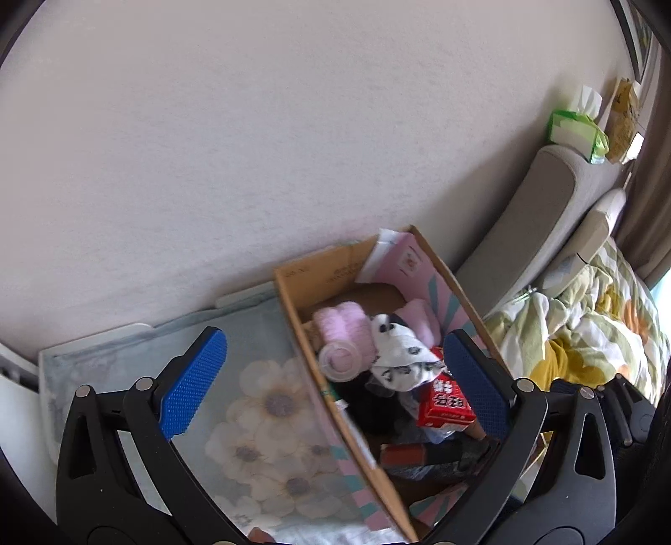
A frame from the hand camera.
> Depth reading at the spot at (352, 398)?
A) 30.8 cm B) 14.4 cm
A) 30.8 cm
> The spot at (473, 373) nearer to the lens than the spot at (333, 359)?
A) Yes B) No
A) Yes
> Straight-line distance, the spot at (352, 398) to the spot at (473, 373)?
A) 26.2 cm B) 18.5 cm
A) 26.2 cm
